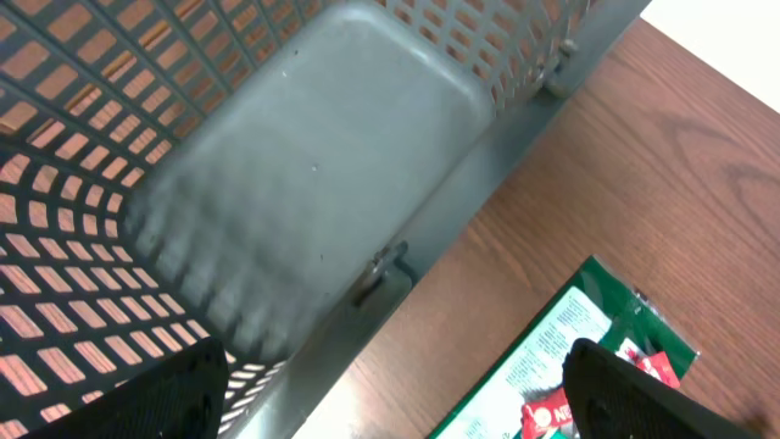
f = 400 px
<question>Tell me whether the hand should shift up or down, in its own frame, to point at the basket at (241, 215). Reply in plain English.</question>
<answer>For pointing at the basket at (241, 215), the required vertical shift in gripper coordinates is down.</answer>
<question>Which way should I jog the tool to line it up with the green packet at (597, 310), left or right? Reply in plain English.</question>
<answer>Measured against the claw, the green packet at (597, 310) lies right.</answer>
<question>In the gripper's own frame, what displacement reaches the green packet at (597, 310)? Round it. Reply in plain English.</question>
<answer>In gripper coordinates, the offset from the fingertips to the green packet at (597, 310) is 21 cm right, 19 cm down and 25 cm forward.</answer>
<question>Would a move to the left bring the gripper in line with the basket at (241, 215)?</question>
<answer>Yep.</answer>
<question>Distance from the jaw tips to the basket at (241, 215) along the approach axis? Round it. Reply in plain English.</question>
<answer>Along the gripper's pointing direction, the basket at (241, 215) lies ahead of the fingertips by 29 cm.</answer>
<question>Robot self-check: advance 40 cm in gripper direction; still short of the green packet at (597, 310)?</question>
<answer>Nope.</answer>
